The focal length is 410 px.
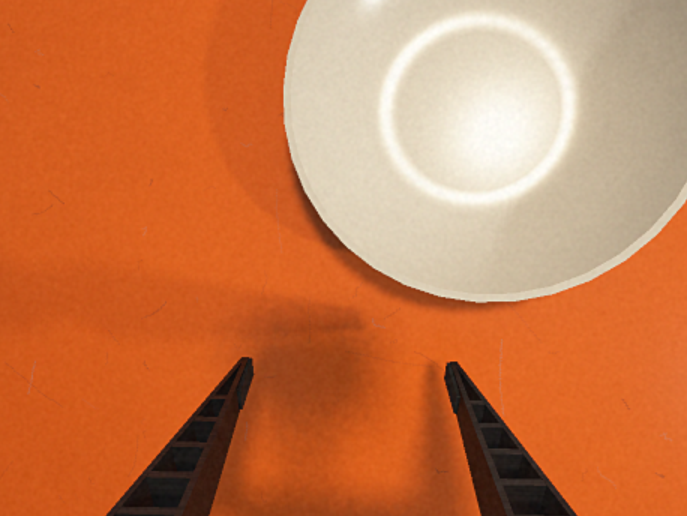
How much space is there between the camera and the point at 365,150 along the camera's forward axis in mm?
184

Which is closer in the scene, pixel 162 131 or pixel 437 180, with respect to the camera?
pixel 437 180

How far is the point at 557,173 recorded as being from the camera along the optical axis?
17.5 cm

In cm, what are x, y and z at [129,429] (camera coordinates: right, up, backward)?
(-11.1, -8.9, -21.7)

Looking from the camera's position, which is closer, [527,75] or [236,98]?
[527,75]

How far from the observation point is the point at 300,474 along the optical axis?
0.203 m

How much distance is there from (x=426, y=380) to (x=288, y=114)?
132 millimetres

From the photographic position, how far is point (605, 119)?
0.168m

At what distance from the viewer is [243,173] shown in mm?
202

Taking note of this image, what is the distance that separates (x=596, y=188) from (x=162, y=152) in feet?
0.653

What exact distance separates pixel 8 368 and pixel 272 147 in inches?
7.36

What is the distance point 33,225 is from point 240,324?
12.4 centimetres

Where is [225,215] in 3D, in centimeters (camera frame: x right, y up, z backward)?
(-5.8, 2.1, -20.4)

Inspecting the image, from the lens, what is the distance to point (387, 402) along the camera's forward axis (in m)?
0.195

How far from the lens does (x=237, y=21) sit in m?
0.199

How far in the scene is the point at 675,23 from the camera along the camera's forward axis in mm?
148

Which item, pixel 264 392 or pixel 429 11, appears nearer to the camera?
pixel 429 11
